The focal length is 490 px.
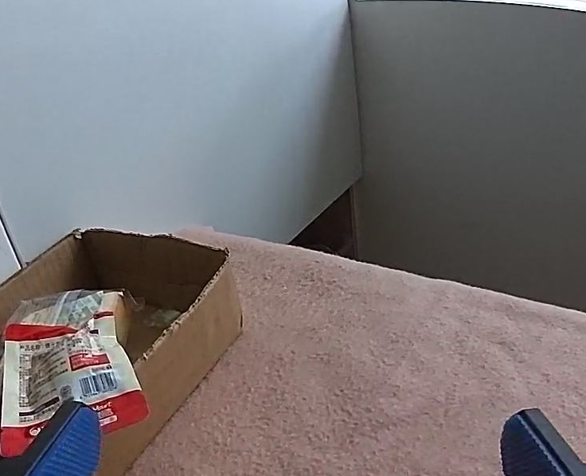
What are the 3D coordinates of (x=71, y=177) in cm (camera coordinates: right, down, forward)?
(-19.1, -5.5, 39.1)

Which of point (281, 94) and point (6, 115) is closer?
point (6, 115)

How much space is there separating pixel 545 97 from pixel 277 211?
1.428 feet

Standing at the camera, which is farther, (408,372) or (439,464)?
(408,372)

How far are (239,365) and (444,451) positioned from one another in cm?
14.9

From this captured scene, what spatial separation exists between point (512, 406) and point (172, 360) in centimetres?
20.4

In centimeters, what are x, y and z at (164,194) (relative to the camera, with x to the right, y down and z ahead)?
(-13.2, -4.6, 49.3)

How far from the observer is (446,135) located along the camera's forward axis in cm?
76.4

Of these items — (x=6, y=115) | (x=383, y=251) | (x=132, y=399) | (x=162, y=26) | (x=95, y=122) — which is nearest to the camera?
(x=132, y=399)

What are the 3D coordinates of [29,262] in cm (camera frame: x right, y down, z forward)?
(-21.3, 1.7, 35.7)

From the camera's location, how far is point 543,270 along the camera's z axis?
766 mm

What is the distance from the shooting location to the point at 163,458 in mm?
257

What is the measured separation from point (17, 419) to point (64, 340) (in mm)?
56

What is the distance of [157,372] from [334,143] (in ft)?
1.93

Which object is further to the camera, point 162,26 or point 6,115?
point 162,26

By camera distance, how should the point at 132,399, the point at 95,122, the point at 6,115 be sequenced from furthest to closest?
1. the point at 95,122
2. the point at 6,115
3. the point at 132,399

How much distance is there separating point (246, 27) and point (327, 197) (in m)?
0.33

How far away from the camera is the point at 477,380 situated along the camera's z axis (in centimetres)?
28.3

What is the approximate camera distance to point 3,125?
32.6cm

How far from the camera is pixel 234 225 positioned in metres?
0.60

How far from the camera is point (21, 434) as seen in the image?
0.648 feet

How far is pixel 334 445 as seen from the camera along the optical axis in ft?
0.84

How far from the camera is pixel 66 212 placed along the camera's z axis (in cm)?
39.4
